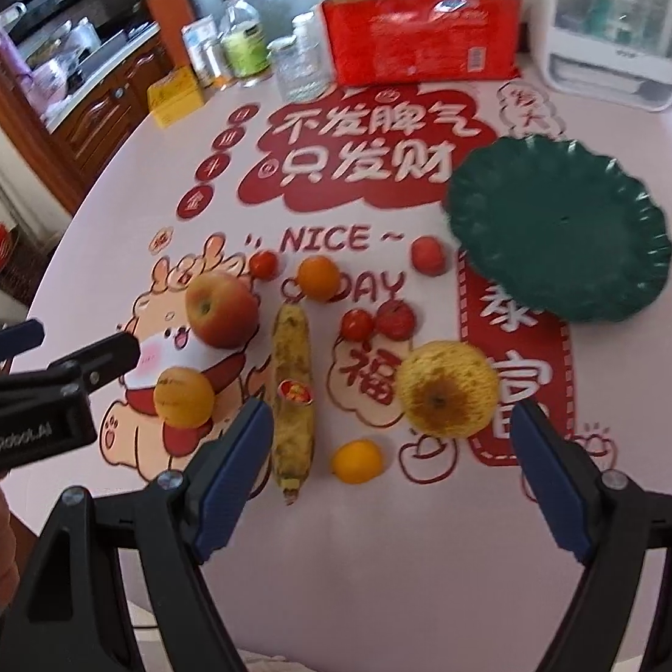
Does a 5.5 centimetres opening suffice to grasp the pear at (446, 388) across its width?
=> No.
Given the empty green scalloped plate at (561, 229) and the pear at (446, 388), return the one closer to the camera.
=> pear
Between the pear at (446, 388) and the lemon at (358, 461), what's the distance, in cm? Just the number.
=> 7.8
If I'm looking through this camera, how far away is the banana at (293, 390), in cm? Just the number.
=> 25.5
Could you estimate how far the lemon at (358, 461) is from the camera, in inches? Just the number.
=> 9.2
